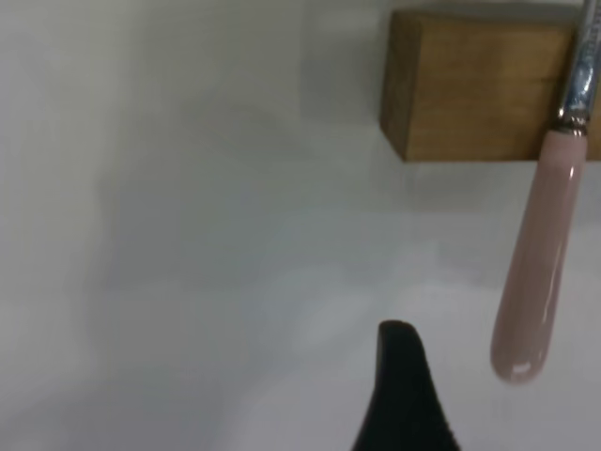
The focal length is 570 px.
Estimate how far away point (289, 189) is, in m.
0.177
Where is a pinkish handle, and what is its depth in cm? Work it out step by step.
Position in the image: (529, 301)
Edges: (512, 382), (562, 134)
Span in the image = √((562 − 512)² + (382 − 134)²) = 253 px
Actual span ≈ 5.9 cm
Distance from the camera = focal length × actual span ÷ span in the image = 570 × 5.9 ÷ 253 = 13.3 cm
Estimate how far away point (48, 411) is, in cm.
20.4
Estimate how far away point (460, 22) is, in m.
0.139
